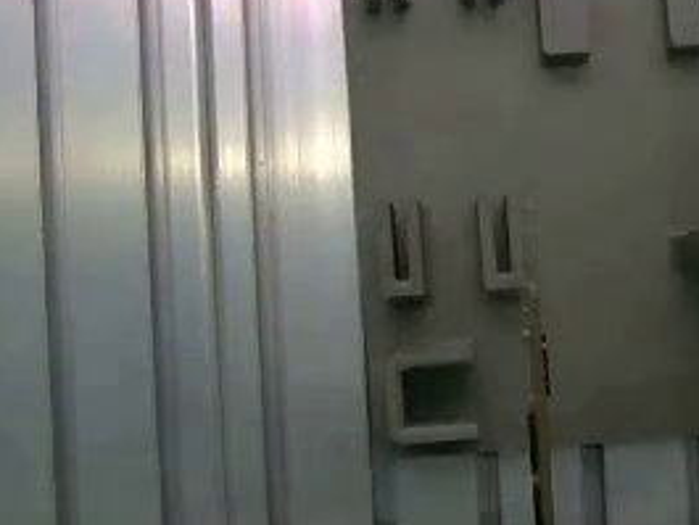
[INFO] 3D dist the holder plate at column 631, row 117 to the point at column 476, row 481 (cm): 14.8
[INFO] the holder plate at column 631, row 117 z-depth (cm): 38.3
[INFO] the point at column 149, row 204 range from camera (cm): 41.0
